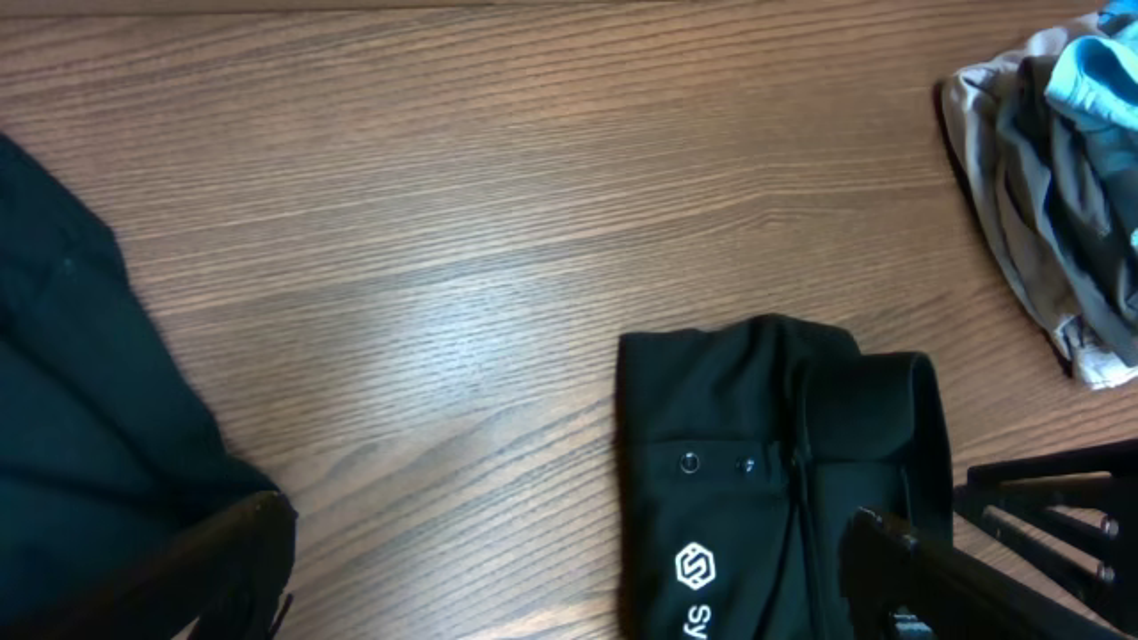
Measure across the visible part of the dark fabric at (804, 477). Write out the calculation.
Real size ~ 18.1 cm
Opposite edges: (623, 477), (950, 477)
Apparent size = 950 - 623 = 327 px
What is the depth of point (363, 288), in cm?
33.1
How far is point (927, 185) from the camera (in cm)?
47.6
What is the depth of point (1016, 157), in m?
0.437
